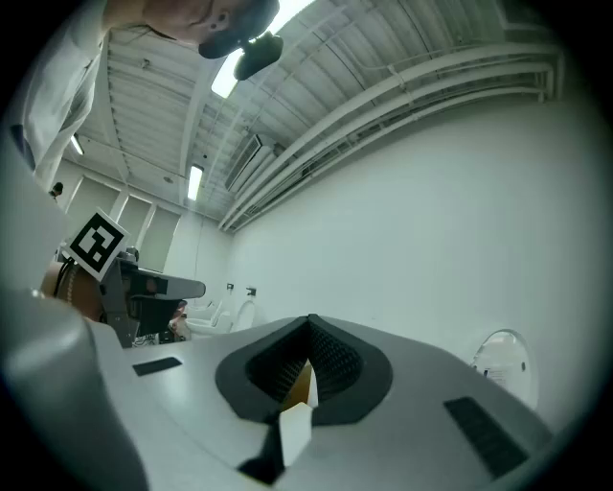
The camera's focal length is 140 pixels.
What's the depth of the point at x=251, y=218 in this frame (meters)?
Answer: roughly 2.802 m
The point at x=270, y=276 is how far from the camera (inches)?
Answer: roughly 70.3 in
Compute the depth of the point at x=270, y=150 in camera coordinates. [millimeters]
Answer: roughly 1466 mm
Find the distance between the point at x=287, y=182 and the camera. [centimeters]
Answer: roughly 194.3 cm
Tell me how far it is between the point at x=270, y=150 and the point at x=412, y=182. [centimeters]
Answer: roughly 146.5 cm
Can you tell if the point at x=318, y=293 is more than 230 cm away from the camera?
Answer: no
